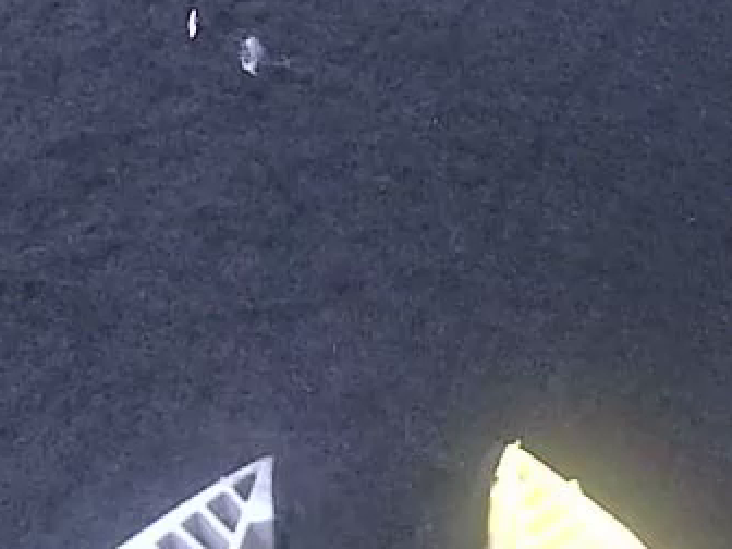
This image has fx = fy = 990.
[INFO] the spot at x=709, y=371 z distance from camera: 20.7 cm.
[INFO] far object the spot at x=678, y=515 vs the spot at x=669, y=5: The spot at x=669, y=5.
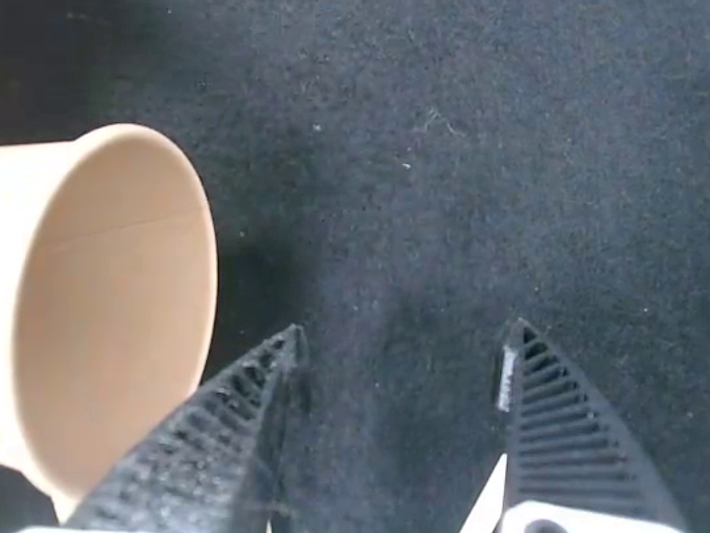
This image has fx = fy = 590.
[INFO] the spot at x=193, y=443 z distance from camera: 9.5 cm.
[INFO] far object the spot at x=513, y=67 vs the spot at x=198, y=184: The spot at x=513, y=67.
